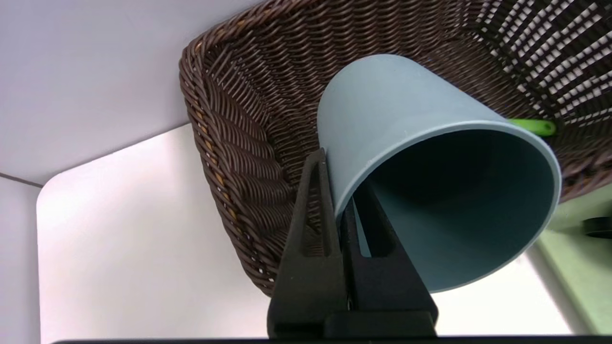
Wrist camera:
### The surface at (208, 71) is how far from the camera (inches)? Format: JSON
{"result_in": 8.8}

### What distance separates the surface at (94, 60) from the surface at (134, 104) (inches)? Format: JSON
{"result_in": 2.3}

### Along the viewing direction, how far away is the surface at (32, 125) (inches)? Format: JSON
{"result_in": 10.2}

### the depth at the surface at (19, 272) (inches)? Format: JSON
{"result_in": 11.4}

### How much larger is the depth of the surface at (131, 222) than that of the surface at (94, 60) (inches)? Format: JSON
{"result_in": 3.0}

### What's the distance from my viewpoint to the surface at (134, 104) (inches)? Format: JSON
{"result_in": 11.0}

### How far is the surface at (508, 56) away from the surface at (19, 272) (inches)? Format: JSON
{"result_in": 19.7}

